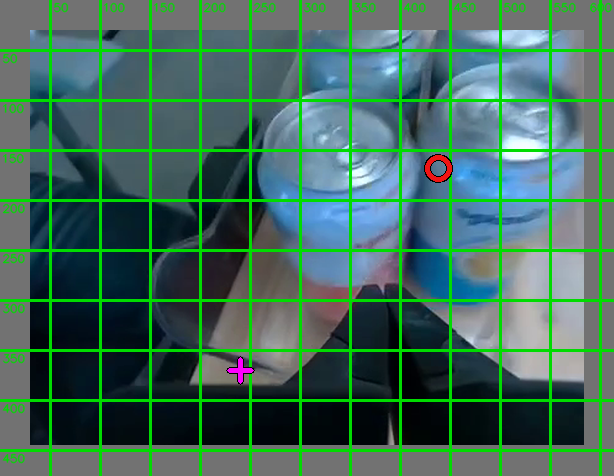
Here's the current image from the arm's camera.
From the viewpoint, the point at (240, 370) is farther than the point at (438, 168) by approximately 8.5 centimetres.
